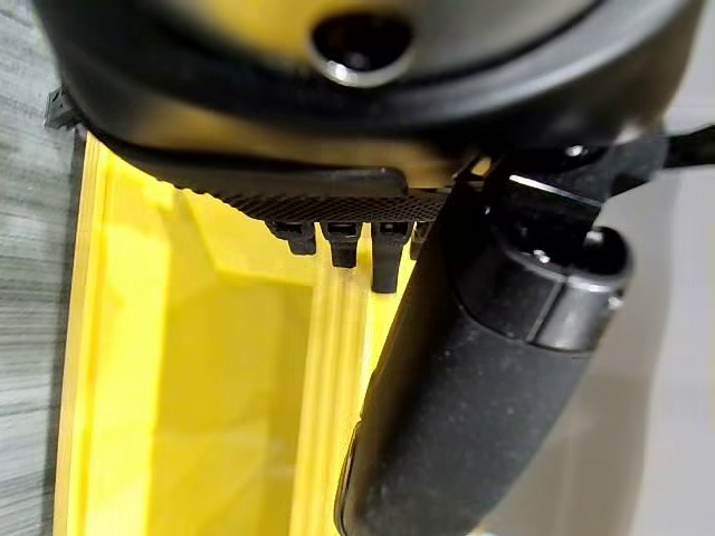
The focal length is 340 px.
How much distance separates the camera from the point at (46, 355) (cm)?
That's 53 cm.
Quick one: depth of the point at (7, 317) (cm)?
Somewhere near 49 cm.
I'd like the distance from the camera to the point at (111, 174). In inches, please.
16 in, roughly.
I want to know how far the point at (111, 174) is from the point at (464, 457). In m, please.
My estimate is 0.50 m.
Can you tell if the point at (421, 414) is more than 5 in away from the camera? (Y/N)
N
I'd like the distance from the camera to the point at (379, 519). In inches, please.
Around 3 in.
